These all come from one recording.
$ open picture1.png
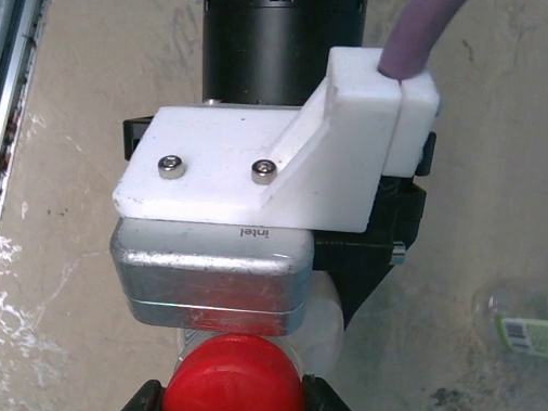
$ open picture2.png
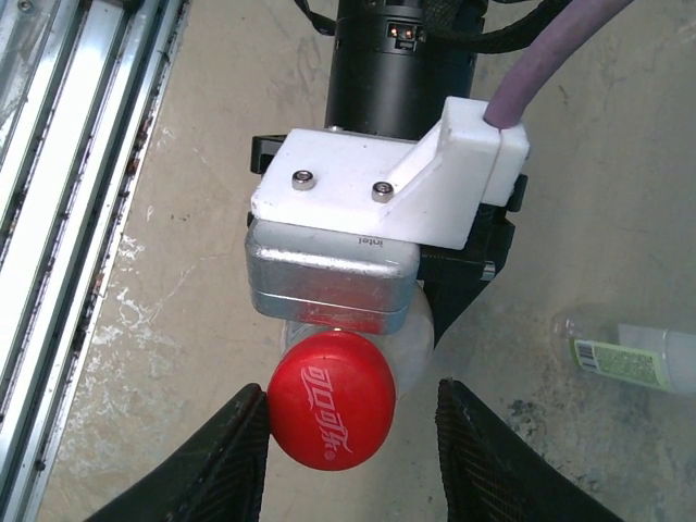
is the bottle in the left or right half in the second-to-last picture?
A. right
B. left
A
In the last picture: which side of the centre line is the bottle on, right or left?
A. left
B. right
B
